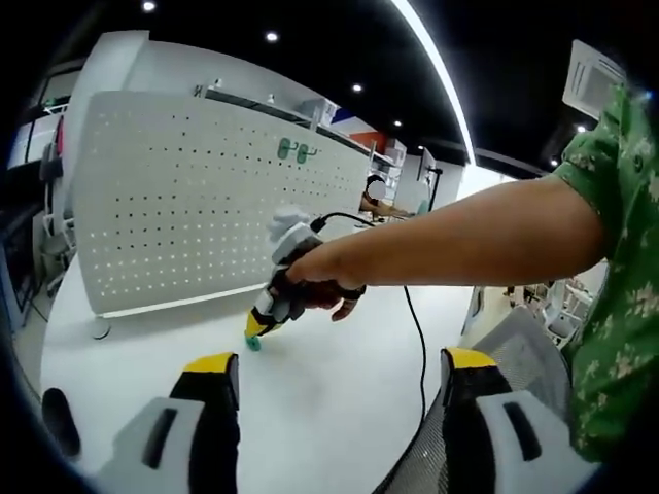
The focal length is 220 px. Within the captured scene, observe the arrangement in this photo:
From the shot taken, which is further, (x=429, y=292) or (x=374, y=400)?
(x=429, y=292)

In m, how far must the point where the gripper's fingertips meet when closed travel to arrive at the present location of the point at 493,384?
0.093

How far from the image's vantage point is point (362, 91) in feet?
10.196

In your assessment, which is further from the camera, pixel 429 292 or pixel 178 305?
pixel 429 292

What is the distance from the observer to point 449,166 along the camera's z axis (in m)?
4.704

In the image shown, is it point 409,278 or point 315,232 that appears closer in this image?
point 409,278

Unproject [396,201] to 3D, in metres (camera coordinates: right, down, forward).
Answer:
(1.441, -1.232, 4.983)

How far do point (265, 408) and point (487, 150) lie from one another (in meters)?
5.593

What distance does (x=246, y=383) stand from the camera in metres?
0.236

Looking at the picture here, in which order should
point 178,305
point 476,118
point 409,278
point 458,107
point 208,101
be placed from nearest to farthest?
point 409,278
point 208,101
point 178,305
point 458,107
point 476,118

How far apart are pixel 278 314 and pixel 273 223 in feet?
0.399

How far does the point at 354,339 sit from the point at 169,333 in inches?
13.24

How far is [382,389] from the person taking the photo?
0.916 ft

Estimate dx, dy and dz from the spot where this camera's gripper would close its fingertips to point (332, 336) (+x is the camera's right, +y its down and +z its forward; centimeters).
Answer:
(-0.6, 10.5, 26.2)

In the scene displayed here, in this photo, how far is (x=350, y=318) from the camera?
1.494 ft

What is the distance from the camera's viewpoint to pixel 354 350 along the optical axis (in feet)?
1.179

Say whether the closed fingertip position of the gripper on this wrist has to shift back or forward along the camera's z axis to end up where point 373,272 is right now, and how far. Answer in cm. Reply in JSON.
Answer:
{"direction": "forward", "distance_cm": 8.9}

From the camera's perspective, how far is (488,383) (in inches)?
2.41

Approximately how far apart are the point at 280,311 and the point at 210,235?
205 millimetres

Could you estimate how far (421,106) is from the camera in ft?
10.222

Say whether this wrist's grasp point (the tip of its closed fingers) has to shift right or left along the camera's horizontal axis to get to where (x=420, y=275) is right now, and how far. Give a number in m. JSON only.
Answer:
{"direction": "right", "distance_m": 0.078}

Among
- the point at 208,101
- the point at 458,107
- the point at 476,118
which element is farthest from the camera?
the point at 476,118

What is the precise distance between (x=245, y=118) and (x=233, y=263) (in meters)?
0.282

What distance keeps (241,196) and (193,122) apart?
16.9cm

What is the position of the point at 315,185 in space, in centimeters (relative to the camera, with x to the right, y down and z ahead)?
(-5.1, -16.0, 50.4)

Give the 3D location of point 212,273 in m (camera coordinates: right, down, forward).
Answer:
(-0.243, 0.040, 0.376)

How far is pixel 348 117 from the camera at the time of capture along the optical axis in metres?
3.732
